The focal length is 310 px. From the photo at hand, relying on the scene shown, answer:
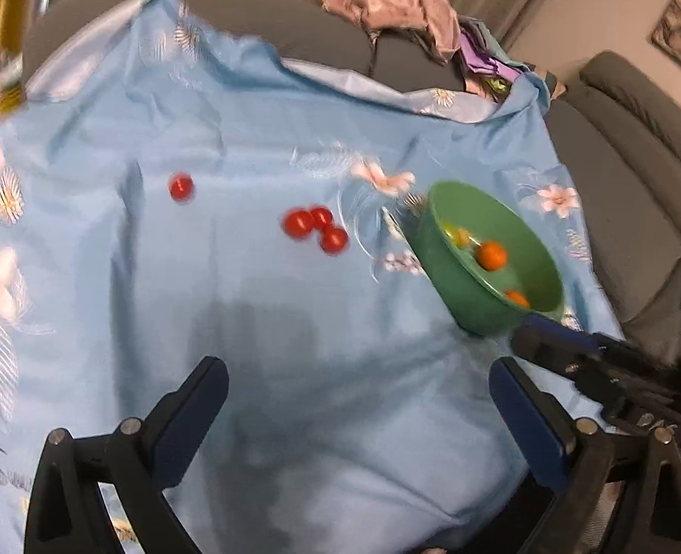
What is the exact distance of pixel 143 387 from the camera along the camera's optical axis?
0.18m

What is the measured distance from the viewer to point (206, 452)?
0.544 feet

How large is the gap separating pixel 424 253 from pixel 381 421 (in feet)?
0.55

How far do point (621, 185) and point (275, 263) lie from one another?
38.10 inches

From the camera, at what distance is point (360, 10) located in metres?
0.52

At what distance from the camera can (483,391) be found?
0.26m

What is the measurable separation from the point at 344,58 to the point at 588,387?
69.1cm

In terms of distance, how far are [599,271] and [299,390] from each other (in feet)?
2.72

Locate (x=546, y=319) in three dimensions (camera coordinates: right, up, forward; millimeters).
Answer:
(130, -28, 167)

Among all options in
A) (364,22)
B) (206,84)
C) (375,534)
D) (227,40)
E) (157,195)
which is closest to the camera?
(375,534)

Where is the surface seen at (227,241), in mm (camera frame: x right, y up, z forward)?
(-109, 33, 287)

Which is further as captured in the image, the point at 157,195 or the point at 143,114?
the point at 143,114

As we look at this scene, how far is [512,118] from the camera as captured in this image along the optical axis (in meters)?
0.67

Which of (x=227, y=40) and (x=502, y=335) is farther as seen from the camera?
(x=227, y=40)

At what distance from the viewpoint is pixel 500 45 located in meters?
1.08

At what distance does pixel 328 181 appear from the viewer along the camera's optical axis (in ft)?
1.25

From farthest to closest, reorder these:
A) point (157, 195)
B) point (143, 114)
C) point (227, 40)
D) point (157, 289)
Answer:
point (227, 40)
point (143, 114)
point (157, 195)
point (157, 289)

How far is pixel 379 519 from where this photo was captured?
0.574 feet

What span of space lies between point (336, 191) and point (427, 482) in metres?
0.33

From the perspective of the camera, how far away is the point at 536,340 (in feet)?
0.45

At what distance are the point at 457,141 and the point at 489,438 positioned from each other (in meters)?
0.63

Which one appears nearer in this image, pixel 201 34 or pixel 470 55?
pixel 201 34

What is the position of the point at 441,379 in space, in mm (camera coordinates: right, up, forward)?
(86, -89, 249)
